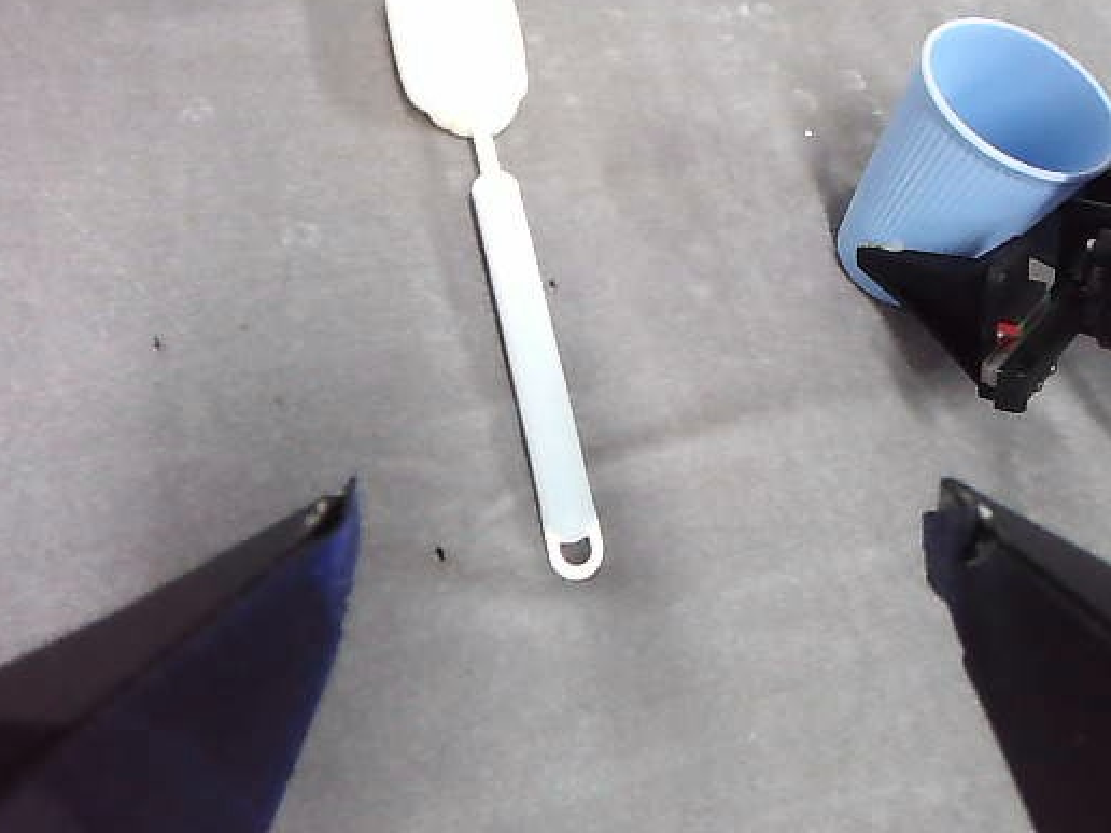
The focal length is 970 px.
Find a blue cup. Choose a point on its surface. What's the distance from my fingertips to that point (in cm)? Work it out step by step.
Where the fingertips would meet: at (646, 514), depth ≈ 13.3 cm
Blue cup: at (1002, 128), depth ≈ 40.1 cm
Ahead = object depth - fingertip depth = 40.1 - 13.3 = 26.8 cm
Right of the fingertips ≈ 14.5 cm
Down from the fingertips ≈ -10.5 cm
Straight-line distance = √(ahead² + right² + down²) = √(26.8² + 14.5² + (-10.5)²) = 32.2 cm
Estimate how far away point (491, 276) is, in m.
0.398
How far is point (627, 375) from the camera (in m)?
0.390
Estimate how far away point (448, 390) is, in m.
0.364
